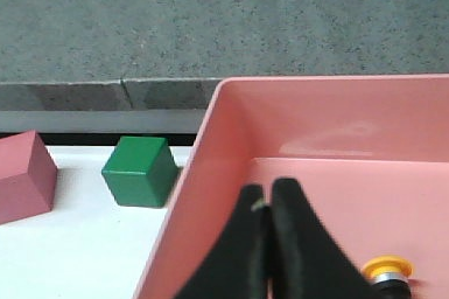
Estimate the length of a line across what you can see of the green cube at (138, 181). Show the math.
True size ≈ 6.5 cm
Edges: (137, 206), (142, 137)
Apparent size = √((142 - 137)² + (206 - 137)²) = 69 px
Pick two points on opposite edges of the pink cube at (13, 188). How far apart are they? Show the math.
True size ≈ 8.0 cm
Edges: (1, 139), (21, 217)
Apparent size = √((21 - 1)² + (217 - 139)²) = 81 px
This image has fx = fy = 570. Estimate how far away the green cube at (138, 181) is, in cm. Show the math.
Distance = focal length · true size / apparent size = 570 · 6.5 / 69 = 53.7 cm
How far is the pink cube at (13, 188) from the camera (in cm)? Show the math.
Distance = focal length · true size / apparent size = 570 · 8.0 / 81 = 56.3 cm
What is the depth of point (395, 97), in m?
0.485
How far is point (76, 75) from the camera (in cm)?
58.6
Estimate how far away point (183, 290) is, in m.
0.075
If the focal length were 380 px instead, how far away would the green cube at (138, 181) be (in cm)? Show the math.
Distance = focal length · true size / apparent size = 380 · 6.5 / 69 = 35.8 cm
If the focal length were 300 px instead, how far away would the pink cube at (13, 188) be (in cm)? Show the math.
Distance = focal length · true size / apparent size = 300 · 8.0 / 81 = 29.6 cm
